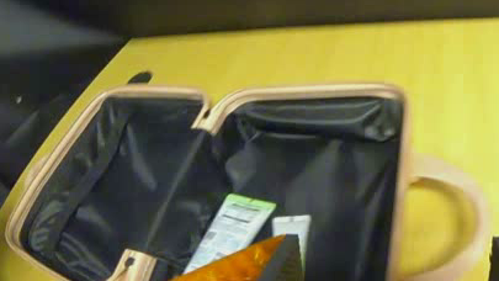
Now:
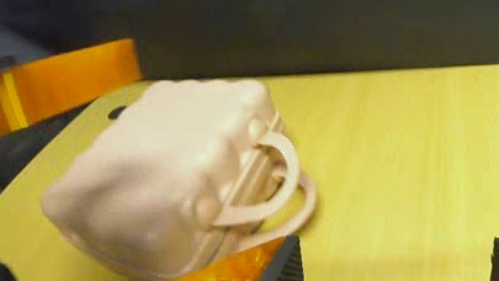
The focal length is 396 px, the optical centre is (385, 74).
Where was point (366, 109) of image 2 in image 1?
[493, 70]
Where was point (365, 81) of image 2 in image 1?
[476, 34]
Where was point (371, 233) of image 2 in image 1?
out of view
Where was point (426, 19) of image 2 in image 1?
out of view
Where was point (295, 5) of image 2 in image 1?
out of view
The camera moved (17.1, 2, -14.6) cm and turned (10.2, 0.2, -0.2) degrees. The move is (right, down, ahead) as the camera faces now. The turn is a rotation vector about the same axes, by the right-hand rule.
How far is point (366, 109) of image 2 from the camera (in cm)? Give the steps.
In image 1: (493, 70)
Lens distortion: small
Without the rotation = (493, 70) rotated by (-10.2, -0.2, 0.2) degrees = (493, 141)
Shift in x = 493 - 366 = 127 px
Pixels from centre = 493 - 385 = 108 px
Depth = (focal length * move right - pixels from centre * move ahead) / shift = (396 * 17.1 - 108 * (-14.6)) / 127 = (6771.6 - (-1576.8)) / 127 = 8348.4 / 127 = 65.7 cm
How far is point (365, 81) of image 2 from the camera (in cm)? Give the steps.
In image 1: (476, 34)
Lens distortion: too large to triangulate
Estimated depth ~ 72.4 cm
